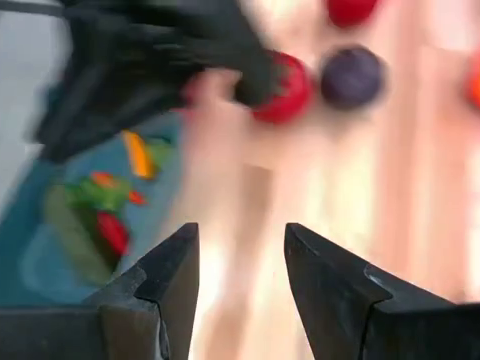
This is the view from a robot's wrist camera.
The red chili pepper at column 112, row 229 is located 9 inches from the end effector's fingertips.
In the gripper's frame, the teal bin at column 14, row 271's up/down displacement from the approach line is 5 inches down.
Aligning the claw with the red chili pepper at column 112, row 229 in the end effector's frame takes 4 inches left and 3 inches down.
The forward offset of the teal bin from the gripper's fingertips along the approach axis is 6 inches.
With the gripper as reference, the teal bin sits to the left.
